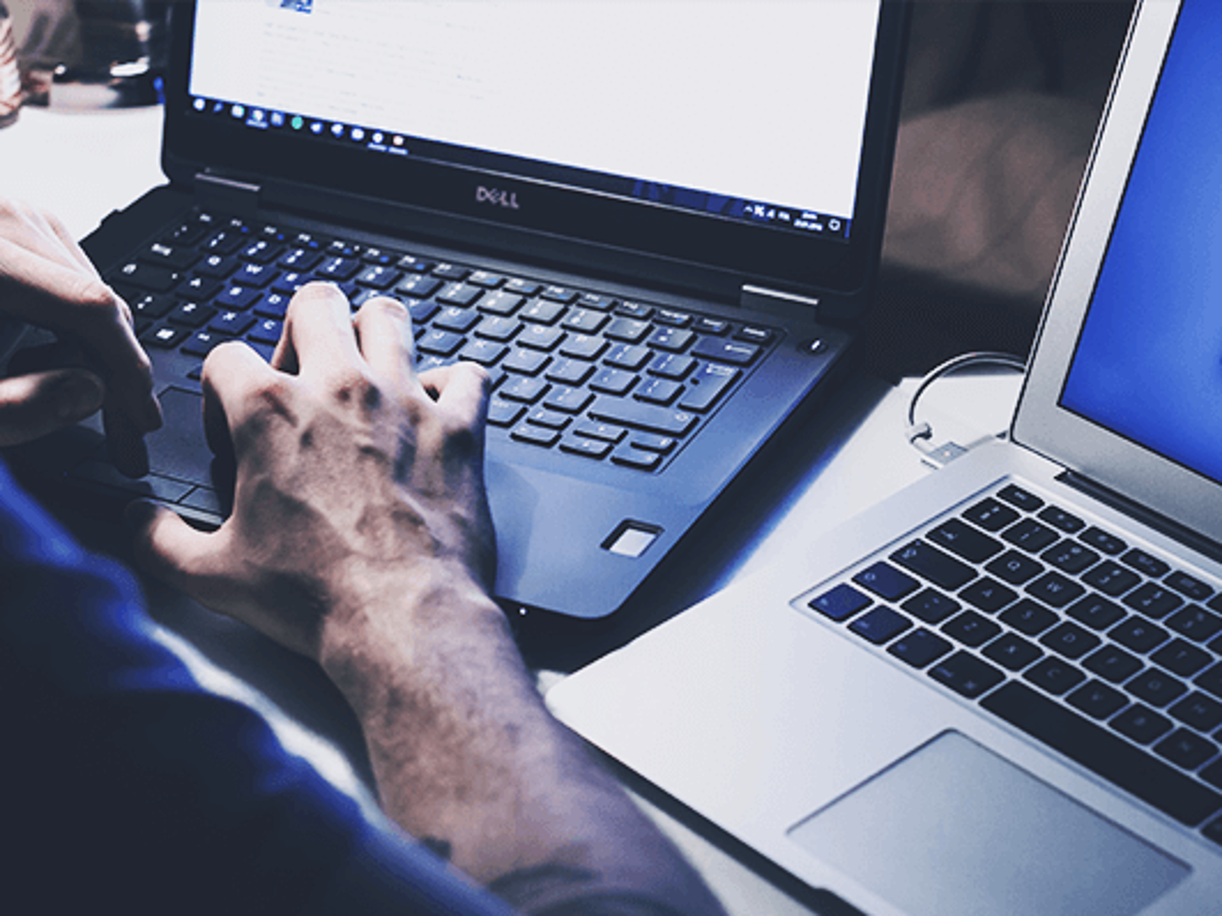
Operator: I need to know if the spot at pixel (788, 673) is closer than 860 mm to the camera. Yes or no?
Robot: yes
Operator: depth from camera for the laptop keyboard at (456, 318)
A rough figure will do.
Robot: 75 cm
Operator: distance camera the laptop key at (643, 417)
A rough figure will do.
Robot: 69 cm
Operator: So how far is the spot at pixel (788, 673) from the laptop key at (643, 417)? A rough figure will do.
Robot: 14 cm
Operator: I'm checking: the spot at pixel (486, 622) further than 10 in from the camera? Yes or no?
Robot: yes
